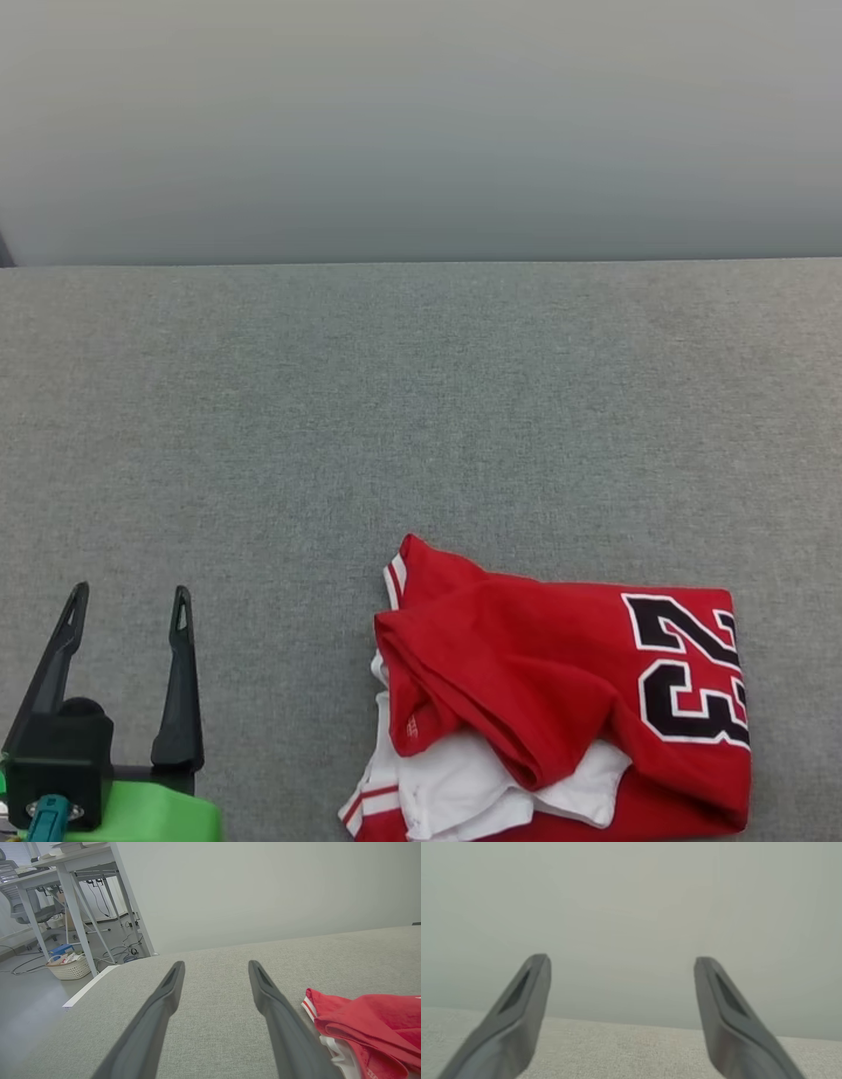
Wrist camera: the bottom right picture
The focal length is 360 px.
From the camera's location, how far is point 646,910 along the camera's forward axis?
64.4cm

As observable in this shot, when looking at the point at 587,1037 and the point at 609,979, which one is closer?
the point at 587,1037

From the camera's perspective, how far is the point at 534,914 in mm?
697

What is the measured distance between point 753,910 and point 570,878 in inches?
12.80

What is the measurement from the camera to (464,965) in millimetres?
788

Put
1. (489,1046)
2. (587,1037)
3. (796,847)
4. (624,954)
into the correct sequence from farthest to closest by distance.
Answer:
(624,954) > (796,847) > (587,1037) > (489,1046)

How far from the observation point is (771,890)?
583 millimetres

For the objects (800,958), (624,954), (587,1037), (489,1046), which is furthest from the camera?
(624,954)

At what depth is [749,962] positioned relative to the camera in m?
0.639

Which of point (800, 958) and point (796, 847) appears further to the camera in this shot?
point (800, 958)

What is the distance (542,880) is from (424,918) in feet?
1.025

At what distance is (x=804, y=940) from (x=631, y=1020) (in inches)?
13.76

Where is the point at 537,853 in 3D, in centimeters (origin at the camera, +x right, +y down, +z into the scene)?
(-17.5, -19.8, 64.7)

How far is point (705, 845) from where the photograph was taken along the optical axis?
0.577 metres

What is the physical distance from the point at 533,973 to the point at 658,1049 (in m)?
0.384

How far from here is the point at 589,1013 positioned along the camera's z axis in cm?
75.5

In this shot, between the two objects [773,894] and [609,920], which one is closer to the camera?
[773,894]

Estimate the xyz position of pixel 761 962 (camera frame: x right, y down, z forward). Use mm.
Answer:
(220, 4, 635)

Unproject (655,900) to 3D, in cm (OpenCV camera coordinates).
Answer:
(4.1, -10.5, 63.2)

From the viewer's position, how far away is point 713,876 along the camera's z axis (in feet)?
1.951

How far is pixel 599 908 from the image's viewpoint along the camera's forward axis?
0.662m

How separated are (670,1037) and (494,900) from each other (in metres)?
0.449

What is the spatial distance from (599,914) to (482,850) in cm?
26.1
